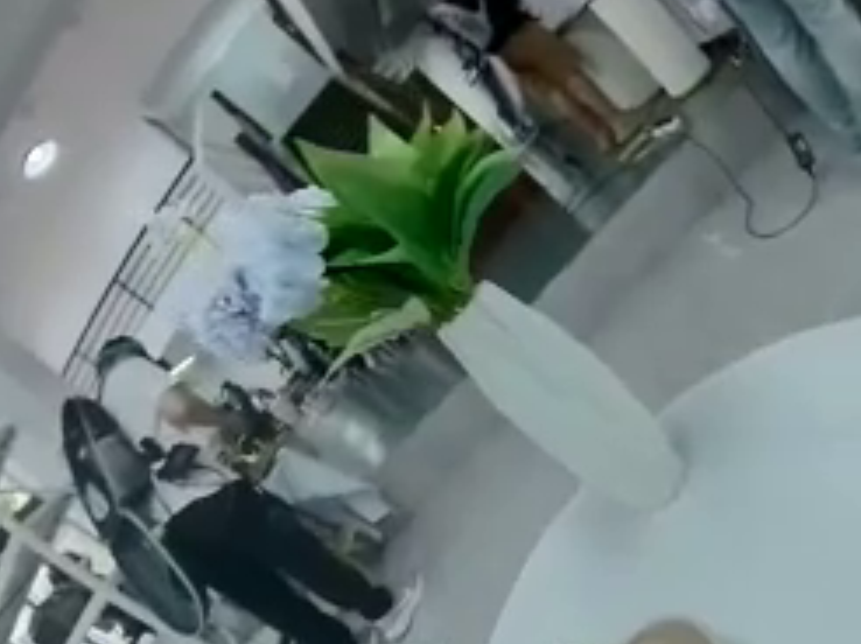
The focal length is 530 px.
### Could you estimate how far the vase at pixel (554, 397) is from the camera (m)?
0.34 m

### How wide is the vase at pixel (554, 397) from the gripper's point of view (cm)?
7 cm

